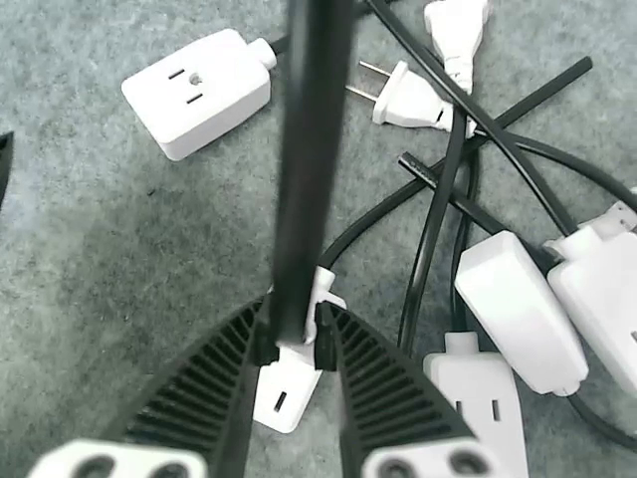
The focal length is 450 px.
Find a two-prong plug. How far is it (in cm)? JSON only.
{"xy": [413, 99], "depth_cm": 17.0}
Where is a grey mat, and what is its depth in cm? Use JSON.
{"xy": [89, 229], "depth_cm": 17.9}
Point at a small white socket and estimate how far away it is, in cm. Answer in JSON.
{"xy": [285, 392], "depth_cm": 15.3}
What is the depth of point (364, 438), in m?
0.083
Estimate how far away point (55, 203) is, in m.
0.181
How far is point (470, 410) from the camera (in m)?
0.148
